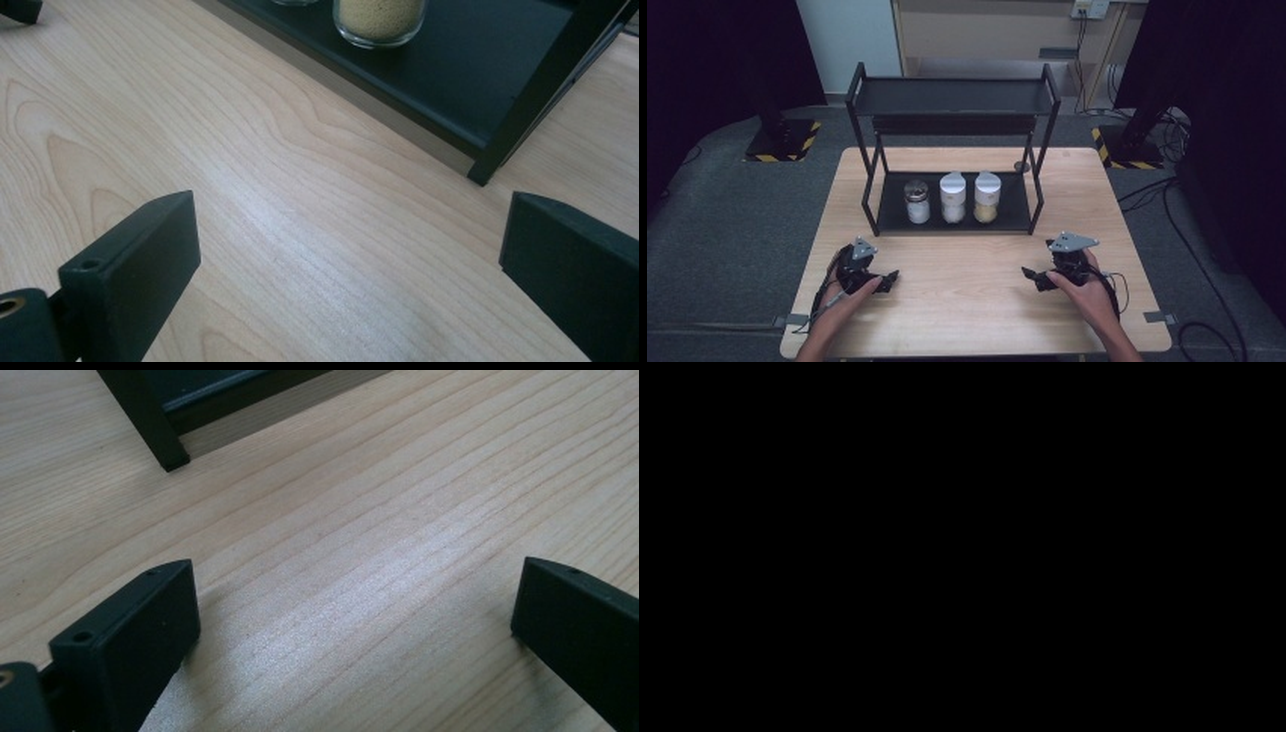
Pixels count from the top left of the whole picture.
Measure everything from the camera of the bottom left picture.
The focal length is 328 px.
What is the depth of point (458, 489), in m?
0.117
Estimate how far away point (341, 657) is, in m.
0.092
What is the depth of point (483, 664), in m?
0.091
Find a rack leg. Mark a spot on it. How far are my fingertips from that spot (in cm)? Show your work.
Where the fingertips would meet: at (347, 573), depth: about 11.4 cm
Rack leg: at (149, 428), depth: about 10.5 cm
Forward = object depth - fingertip depth = 10.5 - 11.4 = -0.9 cm
Right of the fingertips: about -6.5 cm
Down from the fingertips: about -4.7 cm
Distance = sqrt(forward^2 + right^2 + down^2) = sqrt((-0.9)^2 + (-6.5)^2 + (-4.7)^2) = 8.1 cm
